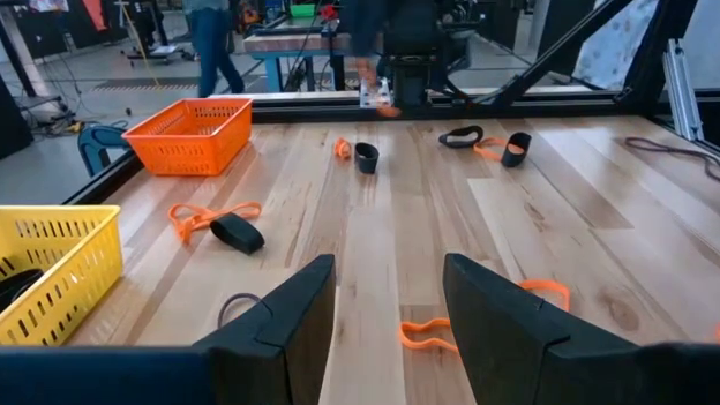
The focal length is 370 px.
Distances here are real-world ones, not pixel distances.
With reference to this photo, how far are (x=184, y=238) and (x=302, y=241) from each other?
0.11m

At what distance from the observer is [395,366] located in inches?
8.93

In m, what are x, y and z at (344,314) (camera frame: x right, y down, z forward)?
(-0.011, 0.079, 0.264)

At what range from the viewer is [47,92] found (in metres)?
3.72

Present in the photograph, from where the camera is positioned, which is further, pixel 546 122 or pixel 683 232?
pixel 546 122

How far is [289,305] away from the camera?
0.07 metres

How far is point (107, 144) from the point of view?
1.626 feet

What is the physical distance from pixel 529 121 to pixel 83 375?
0.64 metres

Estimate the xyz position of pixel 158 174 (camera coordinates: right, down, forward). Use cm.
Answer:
(-25.3, -3.5, 46.7)

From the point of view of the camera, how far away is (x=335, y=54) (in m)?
1.62

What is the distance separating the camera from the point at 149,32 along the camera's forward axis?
16.734 feet

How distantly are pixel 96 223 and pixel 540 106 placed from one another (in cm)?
60.2

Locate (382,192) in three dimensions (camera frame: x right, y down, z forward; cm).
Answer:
(2.5, -1.1, 41.2)

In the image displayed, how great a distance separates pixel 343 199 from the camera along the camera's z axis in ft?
1.32

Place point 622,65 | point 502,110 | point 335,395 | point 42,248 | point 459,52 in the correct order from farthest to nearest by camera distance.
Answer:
1. point 622,65
2. point 502,110
3. point 459,52
4. point 42,248
5. point 335,395

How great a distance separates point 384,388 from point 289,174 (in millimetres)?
298

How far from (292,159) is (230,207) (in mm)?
124

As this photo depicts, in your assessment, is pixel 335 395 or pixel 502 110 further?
pixel 502 110

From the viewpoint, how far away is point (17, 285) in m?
0.27

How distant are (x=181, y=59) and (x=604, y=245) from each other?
6.07 metres

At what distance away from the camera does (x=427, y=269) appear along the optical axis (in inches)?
11.83

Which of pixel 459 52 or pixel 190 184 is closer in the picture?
pixel 190 184

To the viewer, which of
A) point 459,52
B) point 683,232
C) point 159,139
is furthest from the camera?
point 459,52
